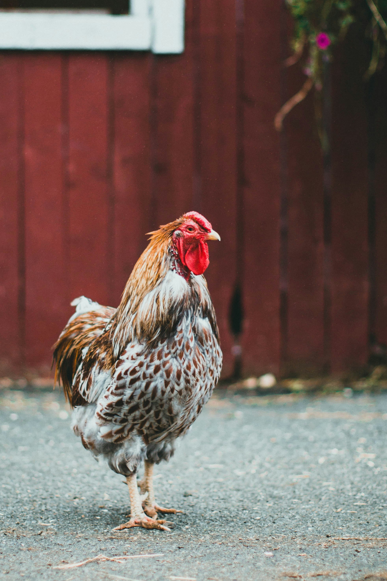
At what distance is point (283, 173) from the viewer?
16.5ft

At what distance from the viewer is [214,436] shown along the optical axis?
4025mm

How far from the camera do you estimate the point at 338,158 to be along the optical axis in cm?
504

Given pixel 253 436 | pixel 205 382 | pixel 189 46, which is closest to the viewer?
pixel 205 382

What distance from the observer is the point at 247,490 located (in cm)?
320

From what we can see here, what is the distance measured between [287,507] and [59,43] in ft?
10.1

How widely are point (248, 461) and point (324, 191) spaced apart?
6.63ft

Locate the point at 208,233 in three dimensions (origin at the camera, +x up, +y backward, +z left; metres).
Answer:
(0.19, -2.72, -0.05)

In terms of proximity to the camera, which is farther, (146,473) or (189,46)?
(189,46)

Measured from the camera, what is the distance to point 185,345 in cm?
269

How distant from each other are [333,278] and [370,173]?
0.66 metres

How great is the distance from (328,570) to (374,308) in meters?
2.88

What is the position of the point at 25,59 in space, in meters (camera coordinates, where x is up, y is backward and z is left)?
(1.38, -4.86, 1.00)

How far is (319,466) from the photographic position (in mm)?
3539

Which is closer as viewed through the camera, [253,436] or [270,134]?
[253,436]

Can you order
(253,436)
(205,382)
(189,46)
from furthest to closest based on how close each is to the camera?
(189,46)
(253,436)
(205,382)

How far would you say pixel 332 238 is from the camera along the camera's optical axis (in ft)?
16.6

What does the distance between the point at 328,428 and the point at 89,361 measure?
1664 mm

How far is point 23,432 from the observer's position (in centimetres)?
402

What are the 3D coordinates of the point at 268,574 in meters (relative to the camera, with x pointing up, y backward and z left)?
(-0.77, -2.35, -0.20)

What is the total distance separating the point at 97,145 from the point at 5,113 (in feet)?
1.92

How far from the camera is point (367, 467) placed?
3533 millimetres

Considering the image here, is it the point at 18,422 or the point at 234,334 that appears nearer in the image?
the point at 18,422
